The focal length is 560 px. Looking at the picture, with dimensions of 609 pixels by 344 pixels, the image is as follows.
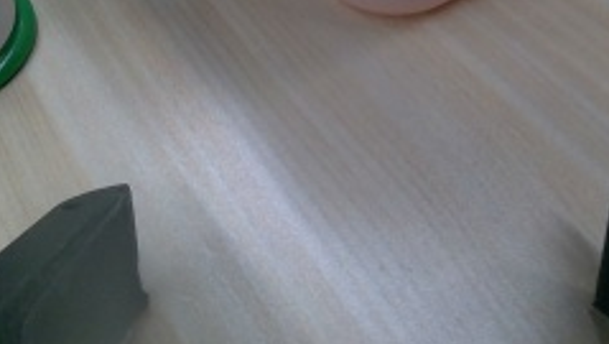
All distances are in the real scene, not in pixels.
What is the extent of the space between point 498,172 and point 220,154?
0.056m

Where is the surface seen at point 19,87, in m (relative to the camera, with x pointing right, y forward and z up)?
(-0.063, 0.124, 0.019)

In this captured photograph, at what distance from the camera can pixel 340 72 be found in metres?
0.122

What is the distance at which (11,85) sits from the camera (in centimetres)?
12.4

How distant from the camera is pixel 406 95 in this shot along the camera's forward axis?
0.119 metres

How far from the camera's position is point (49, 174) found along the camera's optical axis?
4.47 inches

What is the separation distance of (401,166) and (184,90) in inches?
1.95

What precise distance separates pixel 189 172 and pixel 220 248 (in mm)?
18

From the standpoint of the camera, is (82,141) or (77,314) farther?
(82,141)

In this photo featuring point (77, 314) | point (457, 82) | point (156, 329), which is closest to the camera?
point (77, 314)

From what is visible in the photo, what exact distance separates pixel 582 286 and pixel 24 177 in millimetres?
110

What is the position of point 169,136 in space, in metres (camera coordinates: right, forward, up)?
(-0.028, 0.116, 0.007)

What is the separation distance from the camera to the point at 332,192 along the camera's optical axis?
0.109m

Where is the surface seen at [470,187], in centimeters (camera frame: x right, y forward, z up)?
(3.3, 10.9, -0.3)

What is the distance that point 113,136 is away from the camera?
11.7cm

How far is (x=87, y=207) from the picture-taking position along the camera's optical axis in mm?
80

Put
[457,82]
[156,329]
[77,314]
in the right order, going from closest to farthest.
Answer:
1. [77,314]
2. [156,329]
3. [457,82]

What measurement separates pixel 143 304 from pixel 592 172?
0.296 feet

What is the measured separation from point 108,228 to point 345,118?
56 millimetres

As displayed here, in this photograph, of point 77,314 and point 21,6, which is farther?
point 21,6

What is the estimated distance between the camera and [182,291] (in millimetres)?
102

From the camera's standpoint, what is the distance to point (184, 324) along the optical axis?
0.099 meters
